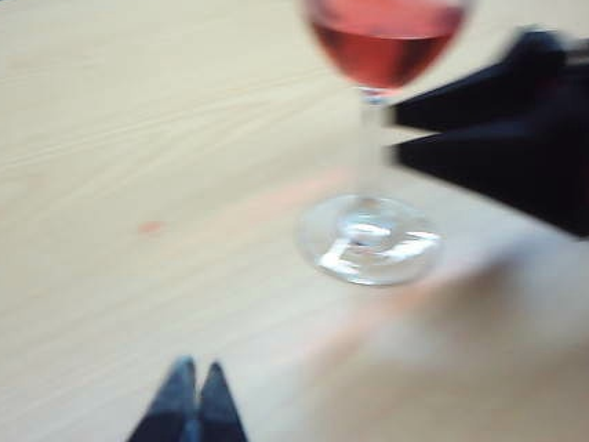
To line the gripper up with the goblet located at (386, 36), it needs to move 0.055 m right.
